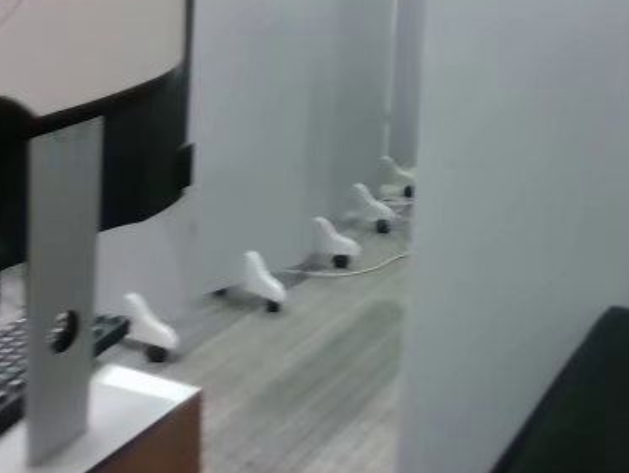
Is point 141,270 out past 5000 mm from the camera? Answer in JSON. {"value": false}
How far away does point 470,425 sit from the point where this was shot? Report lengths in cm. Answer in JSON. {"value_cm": 83.5}
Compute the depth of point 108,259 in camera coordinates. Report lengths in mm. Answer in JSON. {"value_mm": 2023}
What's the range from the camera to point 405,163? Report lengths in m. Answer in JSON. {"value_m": 3.306}
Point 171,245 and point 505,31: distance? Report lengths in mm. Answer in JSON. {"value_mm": 1539}
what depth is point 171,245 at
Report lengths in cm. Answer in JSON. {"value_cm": 219.4}
